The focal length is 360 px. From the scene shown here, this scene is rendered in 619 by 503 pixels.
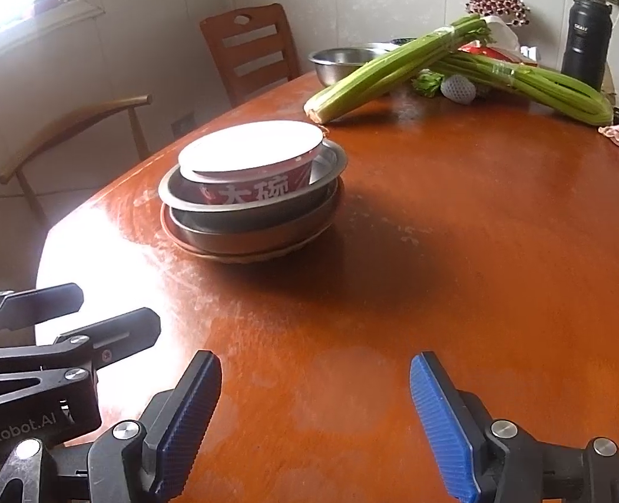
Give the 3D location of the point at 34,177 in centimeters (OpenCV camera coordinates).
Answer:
(-77.5, -21.4, 79.5)

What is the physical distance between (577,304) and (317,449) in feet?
0.743

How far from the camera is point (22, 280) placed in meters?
0.816

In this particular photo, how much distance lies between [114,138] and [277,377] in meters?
1.075

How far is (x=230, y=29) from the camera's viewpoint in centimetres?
103.5

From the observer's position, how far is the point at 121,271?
0.295 metres

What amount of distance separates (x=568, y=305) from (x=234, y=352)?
254 millimetres

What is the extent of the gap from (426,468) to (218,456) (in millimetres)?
114

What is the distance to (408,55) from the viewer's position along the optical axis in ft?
1.566

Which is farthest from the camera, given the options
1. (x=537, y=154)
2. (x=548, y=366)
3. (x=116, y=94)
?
(x=116, y=94)

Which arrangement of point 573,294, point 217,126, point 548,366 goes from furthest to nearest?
point 217,126
point 573,294
point 548,366

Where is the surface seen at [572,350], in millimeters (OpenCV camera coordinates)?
(186, 69, 201)

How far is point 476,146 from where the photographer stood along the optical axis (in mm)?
428

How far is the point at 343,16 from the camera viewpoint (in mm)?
1123

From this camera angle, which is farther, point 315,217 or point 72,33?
point 72,33

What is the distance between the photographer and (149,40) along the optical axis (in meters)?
1.007

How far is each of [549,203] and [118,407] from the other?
43.5cm

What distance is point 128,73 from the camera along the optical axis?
3.236 feet

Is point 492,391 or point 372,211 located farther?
point 372,211

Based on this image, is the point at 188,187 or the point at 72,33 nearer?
the point at 188,187

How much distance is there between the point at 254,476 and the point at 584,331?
24.9cm

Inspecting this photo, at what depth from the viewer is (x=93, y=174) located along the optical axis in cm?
97.7

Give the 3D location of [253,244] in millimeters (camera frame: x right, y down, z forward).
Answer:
(-38, -5, 244)
